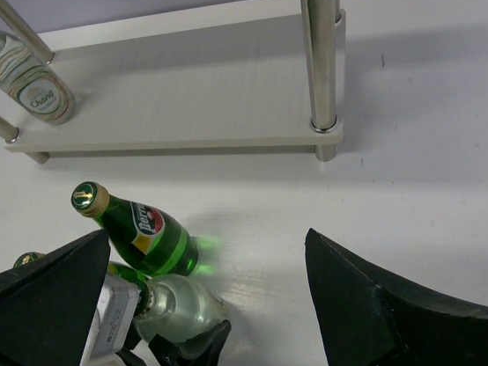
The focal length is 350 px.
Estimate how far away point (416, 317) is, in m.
0.063
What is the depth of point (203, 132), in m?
0.418
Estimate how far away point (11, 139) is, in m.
0.519
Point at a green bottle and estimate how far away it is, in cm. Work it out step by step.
Position in the image: (151, 240)
Opposite edges: (115, 247), (154, 208)
Span in pixels = √((154 − 115)² + (247 − 208)²) = 55 px
Physical span ≈ 5.2 cm
Distance = focal length × physical span / span in pixels = 350 × 5.2 / 55 = 33.1 cm
